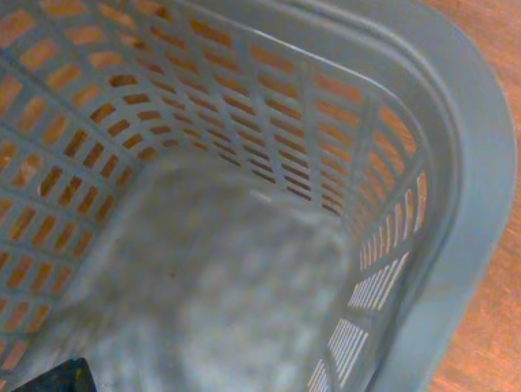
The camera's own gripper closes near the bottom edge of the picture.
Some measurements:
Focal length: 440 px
Query: What is the two-direction offset between the gripper axis and the grey plastic basket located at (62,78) in centimetres? Use a full sentence.
Result: The alignment correction needed for the grey plastic basket in the end effector's frame is 17.4 centimetres to the left and 2.9 centimetres up.
Query: How much further along its pointing direction must the tool tip go to reach the level of the grey plastic basket in centimetres? Use a full sentence.
Result: Moving straight along its axis, the tool tip reaches the level of the grey plastic basket after 24.2 centimetres.
